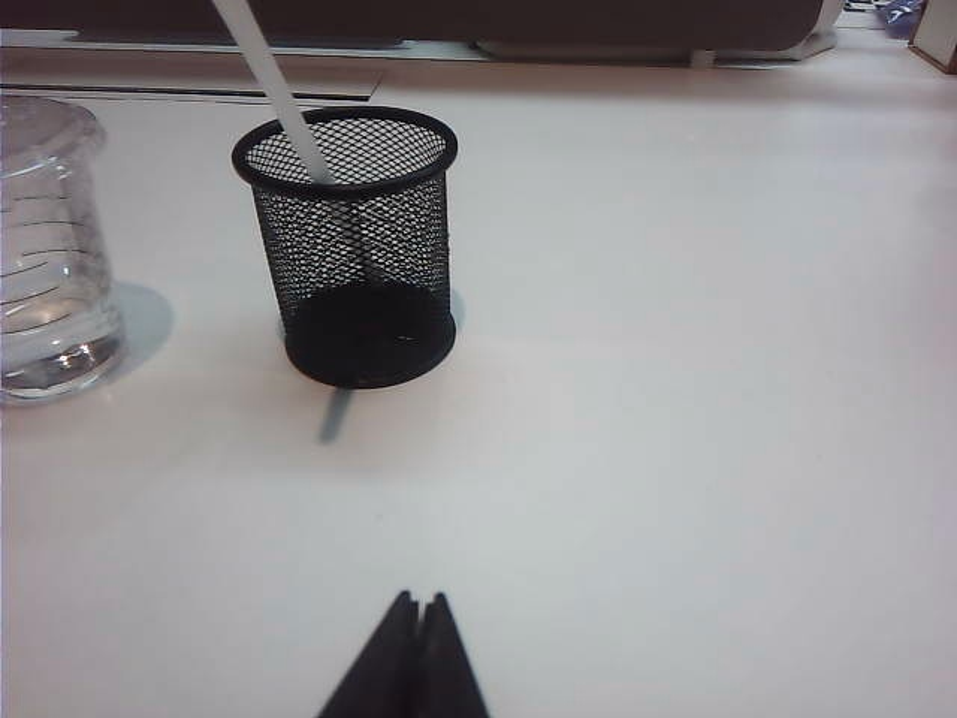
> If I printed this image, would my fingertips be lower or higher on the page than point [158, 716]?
The fingertips are higher in the image.
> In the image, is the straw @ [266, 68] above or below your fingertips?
In the image, the straw @ [266, 68] is above the fingertips.
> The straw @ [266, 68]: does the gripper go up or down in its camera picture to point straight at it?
Needs to go up.
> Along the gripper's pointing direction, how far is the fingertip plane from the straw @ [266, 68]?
Estimated 14.7 cm.
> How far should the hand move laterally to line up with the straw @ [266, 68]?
My estimate is 5.7 cm left.
